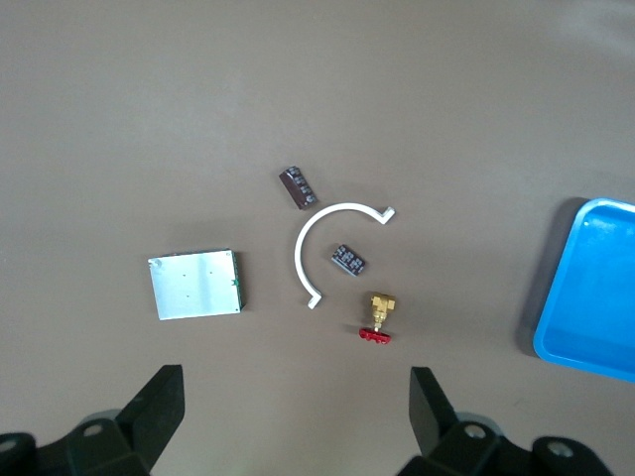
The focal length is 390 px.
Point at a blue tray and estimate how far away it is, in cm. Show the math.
Pixel: (585, 297)
Edges: (583, 205), (583, 370)
Size in pixels = 370 - 205 = 165 px
Physical size ≈ 25.8 cm
Distance = focal length × physical size / size in pixels = 390 × 25.8 / 165 = 61.0 cm
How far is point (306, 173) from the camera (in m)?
0.593
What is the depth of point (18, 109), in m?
0.587
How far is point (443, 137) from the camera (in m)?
0.580
